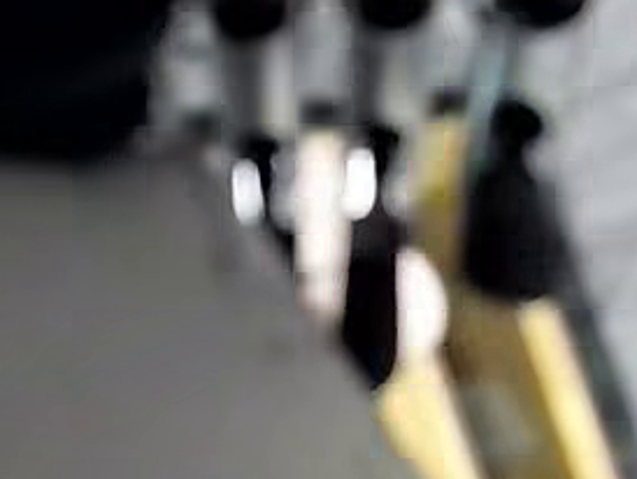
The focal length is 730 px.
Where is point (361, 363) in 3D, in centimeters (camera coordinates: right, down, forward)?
(0.8, 2.4, 13.8)

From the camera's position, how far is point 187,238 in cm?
8.3

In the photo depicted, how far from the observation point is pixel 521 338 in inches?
27.49

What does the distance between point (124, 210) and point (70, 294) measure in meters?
0.012

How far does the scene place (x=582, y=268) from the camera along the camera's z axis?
75.6 centimetres

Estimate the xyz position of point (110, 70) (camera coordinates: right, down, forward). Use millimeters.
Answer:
(-19, -15, 70)

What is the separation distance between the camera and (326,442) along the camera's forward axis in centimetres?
8.0

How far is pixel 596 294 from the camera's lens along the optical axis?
748 millimetres

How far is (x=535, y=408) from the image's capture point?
703 mm

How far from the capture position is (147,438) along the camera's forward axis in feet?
0.222

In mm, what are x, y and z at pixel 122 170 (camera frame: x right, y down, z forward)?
(-22, -7, 83)

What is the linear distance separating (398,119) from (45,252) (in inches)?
2.71

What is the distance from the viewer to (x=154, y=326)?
0.247 feet

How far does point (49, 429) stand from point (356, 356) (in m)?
0.080

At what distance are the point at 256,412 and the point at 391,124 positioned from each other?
0.216ft

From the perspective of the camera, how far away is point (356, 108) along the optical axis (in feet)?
0.416
